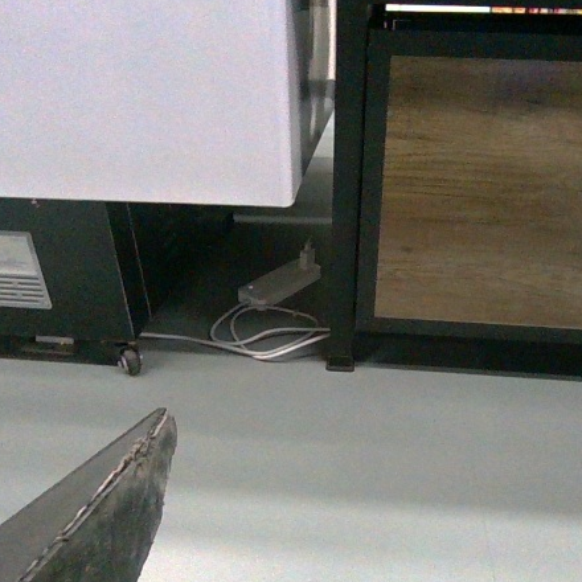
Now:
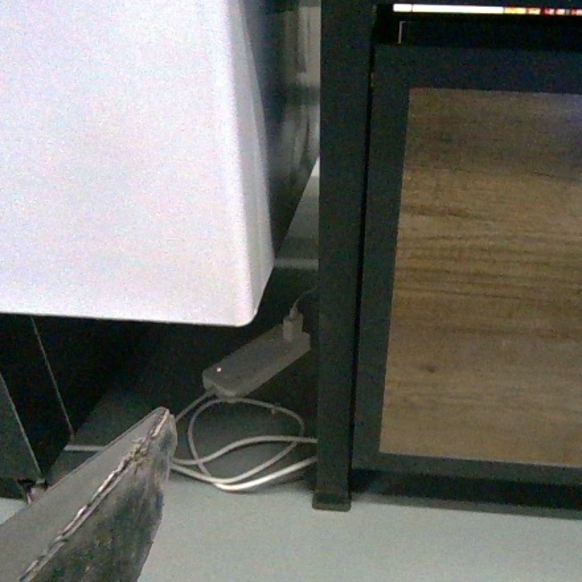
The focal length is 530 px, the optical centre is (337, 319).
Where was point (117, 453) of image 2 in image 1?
on the gripper
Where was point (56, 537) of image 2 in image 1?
on the gripper
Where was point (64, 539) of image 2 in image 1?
on the gripper
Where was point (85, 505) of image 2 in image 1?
on the gripper
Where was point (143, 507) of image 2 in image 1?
on the gripper
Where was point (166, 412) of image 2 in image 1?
on the gripper
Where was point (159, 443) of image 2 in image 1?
on the gripper
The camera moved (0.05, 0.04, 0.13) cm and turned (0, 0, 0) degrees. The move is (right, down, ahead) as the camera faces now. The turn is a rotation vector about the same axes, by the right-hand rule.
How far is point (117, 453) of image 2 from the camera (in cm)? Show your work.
Same point in image 1: it moves with the camera, so can't triangulate
Depth: about 8.1 cm
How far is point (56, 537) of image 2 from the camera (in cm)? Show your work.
Same point in image 1: it moves with the camera, so can't triangulate
Depth: about 6.5 cm
